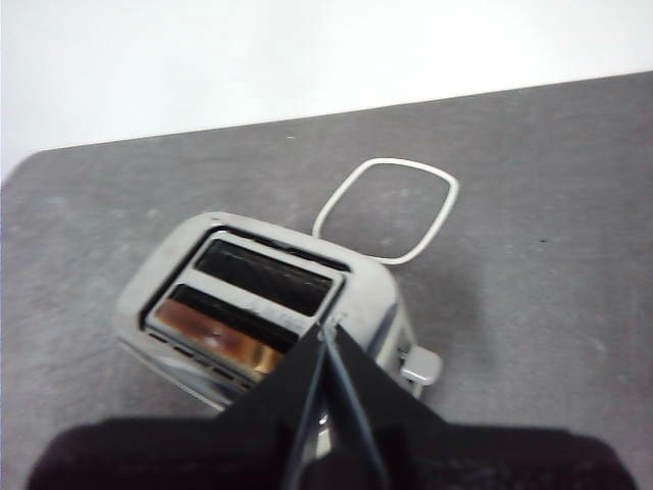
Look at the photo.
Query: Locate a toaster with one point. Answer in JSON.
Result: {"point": [260, 307]}
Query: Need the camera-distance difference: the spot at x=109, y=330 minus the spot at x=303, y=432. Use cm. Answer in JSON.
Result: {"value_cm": 56.0}
